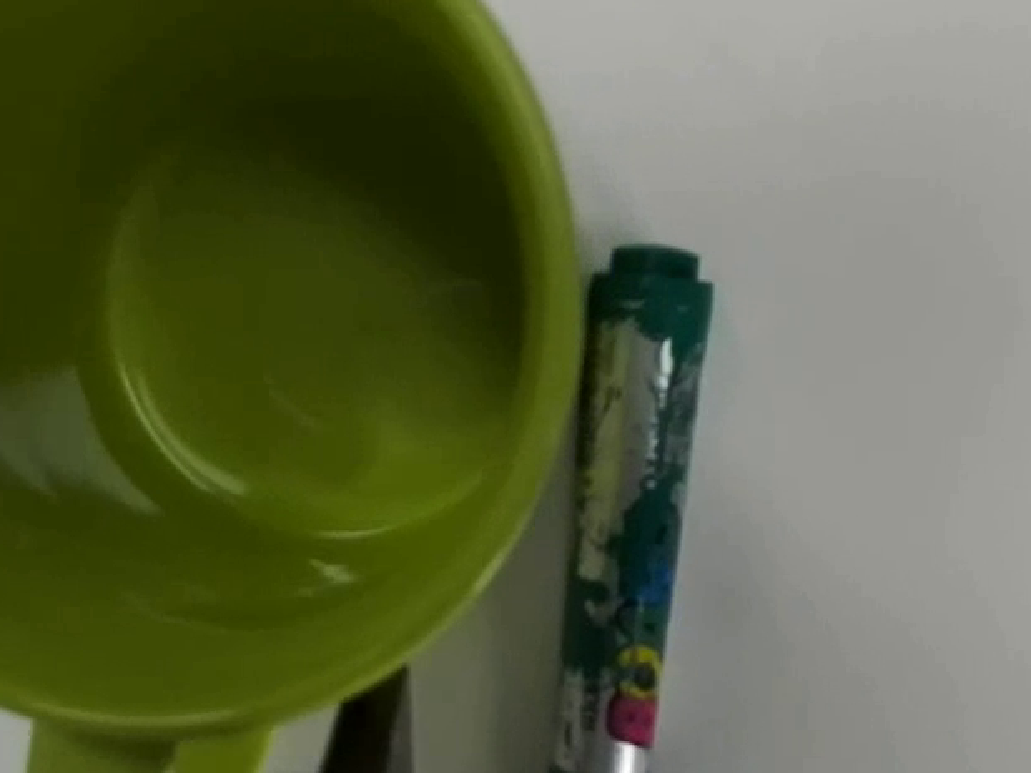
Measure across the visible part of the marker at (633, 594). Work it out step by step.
Actual size ≈ 1.8 cm
Endpoints: (564, 589), (672, 598)
Size in the image = √((672 - 564)² + (598 - 589)²) = 108 px
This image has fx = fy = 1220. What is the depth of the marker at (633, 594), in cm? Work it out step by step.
Depth = focal length · actual size / size in the image = 1220 · 1.8 / 108 = 20.3 cm
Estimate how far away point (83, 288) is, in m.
0.195
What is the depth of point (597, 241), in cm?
20.4
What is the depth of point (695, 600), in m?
0.214
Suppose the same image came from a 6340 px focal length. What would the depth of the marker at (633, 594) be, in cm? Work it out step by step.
Depth = focal length · actual size / size in the image = 6340 · 1.8 / 108 = 105.7 cm
